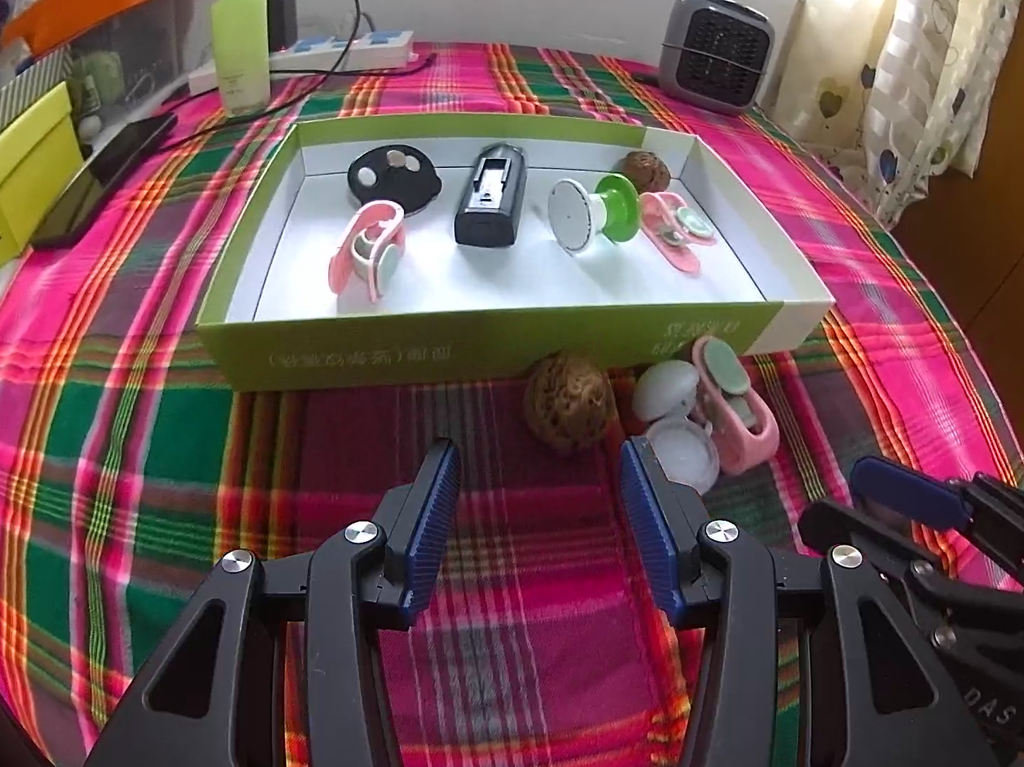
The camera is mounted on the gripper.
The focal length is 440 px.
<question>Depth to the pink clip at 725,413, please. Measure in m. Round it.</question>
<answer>Around 0.13 m.</answer>
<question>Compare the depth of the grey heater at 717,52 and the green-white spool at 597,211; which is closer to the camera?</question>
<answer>The green-white spool.</answer>
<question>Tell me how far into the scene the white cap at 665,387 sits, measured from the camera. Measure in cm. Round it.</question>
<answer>Around 14 cm.</answer>
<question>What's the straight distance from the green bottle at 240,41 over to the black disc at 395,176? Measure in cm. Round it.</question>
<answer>Around 23 cm.</answer>
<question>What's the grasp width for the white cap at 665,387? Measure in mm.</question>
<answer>Around 22 mm.</answer>
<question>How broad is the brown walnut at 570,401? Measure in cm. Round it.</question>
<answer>Around 3 cm.</answer>
